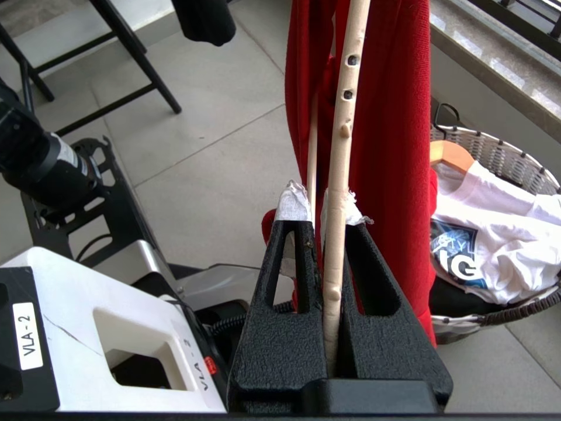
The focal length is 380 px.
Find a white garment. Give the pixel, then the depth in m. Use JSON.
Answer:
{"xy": [515, 244], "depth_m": 0.542}

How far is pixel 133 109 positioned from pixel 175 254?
609mm

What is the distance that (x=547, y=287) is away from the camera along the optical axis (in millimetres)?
508

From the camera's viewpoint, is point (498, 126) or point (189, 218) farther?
point (189, 218)

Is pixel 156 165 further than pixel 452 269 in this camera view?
Yes

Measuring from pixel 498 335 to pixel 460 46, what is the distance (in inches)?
25.08

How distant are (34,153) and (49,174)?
31 millimetres

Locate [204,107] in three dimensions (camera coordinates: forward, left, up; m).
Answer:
(1.283, 0.254, 0.347)

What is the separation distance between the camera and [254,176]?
3.654 feet

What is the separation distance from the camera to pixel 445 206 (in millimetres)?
606

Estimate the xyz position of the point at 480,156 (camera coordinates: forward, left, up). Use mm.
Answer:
(669, -357, 95)

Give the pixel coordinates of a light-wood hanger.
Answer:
[453, 152]

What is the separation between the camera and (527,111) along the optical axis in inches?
29.79

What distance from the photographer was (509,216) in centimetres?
56.7

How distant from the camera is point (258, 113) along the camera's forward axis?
48.22 inches

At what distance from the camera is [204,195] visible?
111.8cm

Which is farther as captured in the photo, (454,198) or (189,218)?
(189,218)

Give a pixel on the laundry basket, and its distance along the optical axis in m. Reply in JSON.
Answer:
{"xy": [515, 161], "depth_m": 0.630}

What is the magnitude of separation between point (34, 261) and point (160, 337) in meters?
0.175

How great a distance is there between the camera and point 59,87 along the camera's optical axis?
4.874 feet
